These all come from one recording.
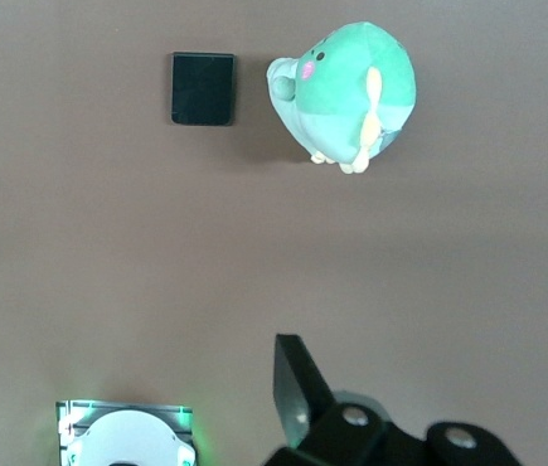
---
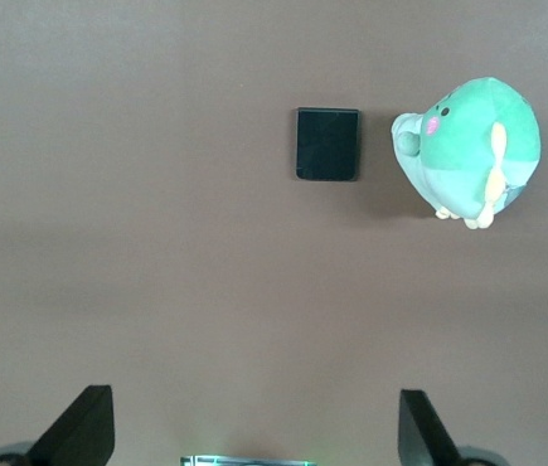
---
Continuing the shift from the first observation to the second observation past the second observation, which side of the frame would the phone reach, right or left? Right.
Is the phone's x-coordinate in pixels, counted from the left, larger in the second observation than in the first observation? Yes.
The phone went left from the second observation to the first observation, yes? Yes.
